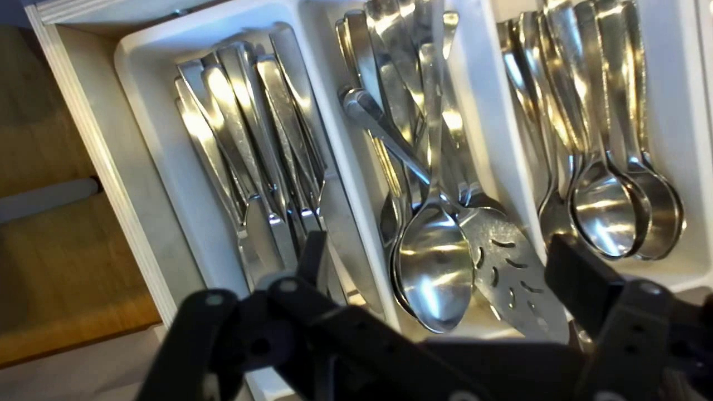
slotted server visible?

yes

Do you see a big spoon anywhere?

yes

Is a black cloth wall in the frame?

no

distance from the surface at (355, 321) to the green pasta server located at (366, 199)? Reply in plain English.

I can't tell, because I don't see any green pasta server.

